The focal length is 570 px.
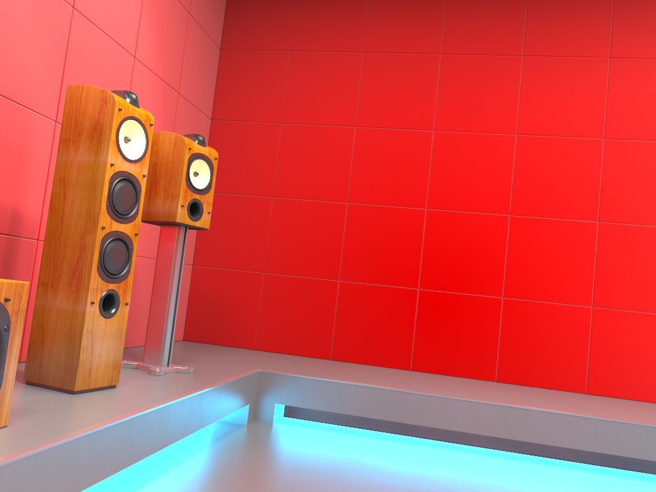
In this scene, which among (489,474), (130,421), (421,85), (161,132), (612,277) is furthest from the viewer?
(421,85)

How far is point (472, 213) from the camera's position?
3.48m

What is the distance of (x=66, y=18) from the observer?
2377 mm

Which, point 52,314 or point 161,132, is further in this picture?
point 161,132

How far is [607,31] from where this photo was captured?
343cm

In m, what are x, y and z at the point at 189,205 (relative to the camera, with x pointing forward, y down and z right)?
(2.46, -0.18, -0.60)

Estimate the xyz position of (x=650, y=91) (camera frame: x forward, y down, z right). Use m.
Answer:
(3.36, -0.91, 1.90)

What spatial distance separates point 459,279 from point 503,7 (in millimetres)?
1735

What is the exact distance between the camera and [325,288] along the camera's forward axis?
3605 millimetres

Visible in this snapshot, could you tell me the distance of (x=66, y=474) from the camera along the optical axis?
1370 millimetres

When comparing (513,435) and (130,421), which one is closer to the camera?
(130,421)

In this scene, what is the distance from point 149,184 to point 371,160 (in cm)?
157

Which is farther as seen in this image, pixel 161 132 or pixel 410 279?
pixel 410 279

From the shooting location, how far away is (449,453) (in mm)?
2592

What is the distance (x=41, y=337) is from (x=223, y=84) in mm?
2443

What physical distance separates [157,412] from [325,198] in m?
2.11

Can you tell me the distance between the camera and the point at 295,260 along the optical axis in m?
3.66

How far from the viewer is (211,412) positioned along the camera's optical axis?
2246 millimetres

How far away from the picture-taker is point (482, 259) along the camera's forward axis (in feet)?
11.3

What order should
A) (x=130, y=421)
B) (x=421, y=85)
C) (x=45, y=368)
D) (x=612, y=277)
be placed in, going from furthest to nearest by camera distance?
(x=421, y=85), (x=612, y=277), (x=45, y=368), (x=130, y=421)

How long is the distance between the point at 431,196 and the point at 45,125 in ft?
7.16

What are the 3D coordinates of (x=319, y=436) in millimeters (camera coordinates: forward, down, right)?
(2638, 885, -37)

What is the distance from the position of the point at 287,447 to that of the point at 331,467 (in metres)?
0.28
